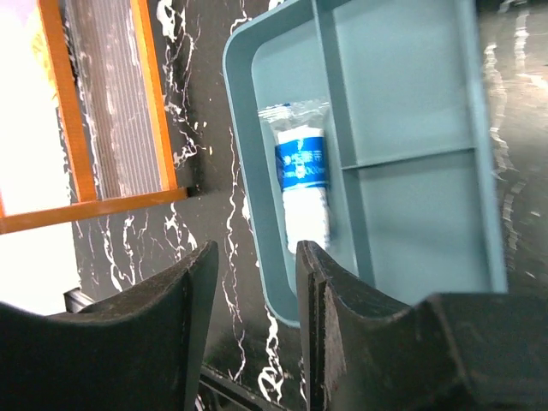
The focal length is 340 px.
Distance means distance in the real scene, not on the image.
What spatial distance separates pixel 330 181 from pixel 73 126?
0.341m

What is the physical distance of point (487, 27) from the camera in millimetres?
172

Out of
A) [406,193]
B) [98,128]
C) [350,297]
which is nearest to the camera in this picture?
[350,297]

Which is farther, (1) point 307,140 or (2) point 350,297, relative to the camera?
(1) point 307,140

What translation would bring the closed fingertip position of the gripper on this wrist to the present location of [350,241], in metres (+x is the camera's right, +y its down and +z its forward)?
(0.061, 0.006, 0.087)

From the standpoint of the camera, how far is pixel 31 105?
1.536 feet

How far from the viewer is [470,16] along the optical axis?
153 millimetres

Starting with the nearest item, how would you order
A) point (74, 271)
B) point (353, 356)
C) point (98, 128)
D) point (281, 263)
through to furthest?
point (353, 356)
point (281, 263)
point (98, 128)
point (74, 271)

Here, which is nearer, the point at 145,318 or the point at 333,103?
the point at 145,318

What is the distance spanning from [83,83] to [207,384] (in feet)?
1.250

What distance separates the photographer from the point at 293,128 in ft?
0.753

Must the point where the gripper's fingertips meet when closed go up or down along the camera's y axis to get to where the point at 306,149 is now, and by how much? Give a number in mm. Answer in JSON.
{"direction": "up", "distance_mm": 55}

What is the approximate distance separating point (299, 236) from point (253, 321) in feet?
0.399

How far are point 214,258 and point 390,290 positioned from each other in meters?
0.142

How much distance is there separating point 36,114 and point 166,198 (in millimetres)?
324

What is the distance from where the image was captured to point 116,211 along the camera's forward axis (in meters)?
0.262

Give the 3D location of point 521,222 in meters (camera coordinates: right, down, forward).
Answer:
(0.132, 0.007, 0.178)

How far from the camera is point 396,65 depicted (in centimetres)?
20.0

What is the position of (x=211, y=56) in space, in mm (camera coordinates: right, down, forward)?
(-53, -129, 284)

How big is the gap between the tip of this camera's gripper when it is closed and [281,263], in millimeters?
126

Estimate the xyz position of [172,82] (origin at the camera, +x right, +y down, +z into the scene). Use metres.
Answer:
(-0.097, -0.120, 0.318)

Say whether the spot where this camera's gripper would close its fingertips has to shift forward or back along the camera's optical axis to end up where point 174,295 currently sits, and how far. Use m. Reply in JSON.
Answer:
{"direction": "back", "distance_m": 0.067}

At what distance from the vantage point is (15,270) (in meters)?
0.480

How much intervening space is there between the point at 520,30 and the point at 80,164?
1.436 feet

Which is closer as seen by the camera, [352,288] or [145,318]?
[145,318]

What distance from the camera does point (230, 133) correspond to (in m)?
0.287

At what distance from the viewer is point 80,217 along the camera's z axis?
24.1 cm
